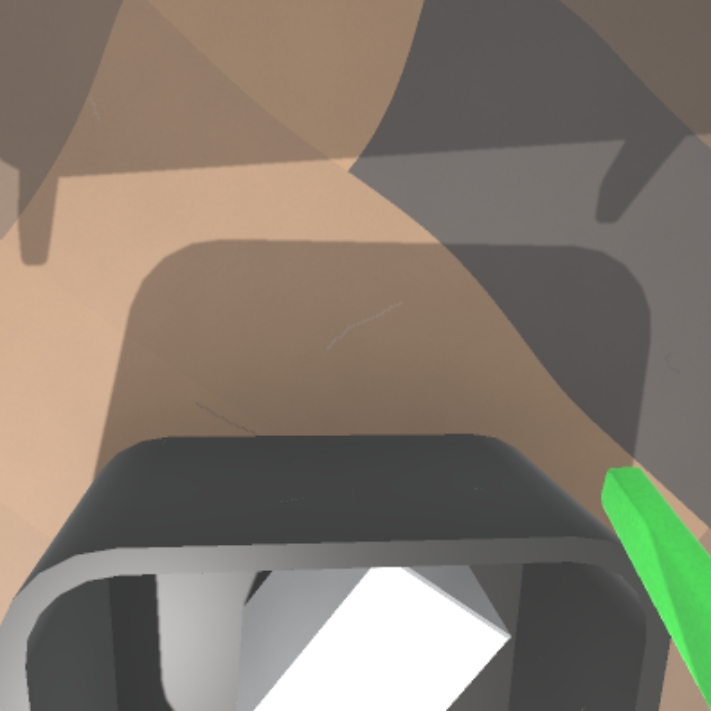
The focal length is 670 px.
What depth would a depth sensor at the camera report for the block at 359,665, in cm?
Answer:
About 11.8 cm
Checking: how far is point 121,627 from my camera right now, in cm?
Answer:
About 15.7 cm
Give an estimate of the distance between point 679,15 and the block at 359,665. [cm]
Answer:
About 14.9 cm
What's the distance to point 342,207 from the camera position, in cm?
Answer:
About 14.9 cm
How far is point 121,627 away from point 13,351, in cm?
Answer:
About 7.0 cm
distance from camera to point 13,351, in cm?
Answer:
About 14.5 cm
